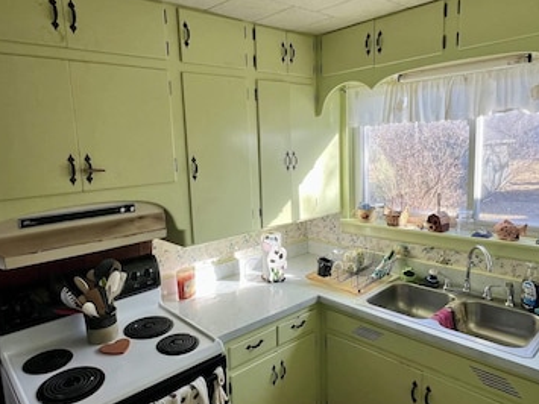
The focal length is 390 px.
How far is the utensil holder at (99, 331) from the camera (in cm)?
176.5
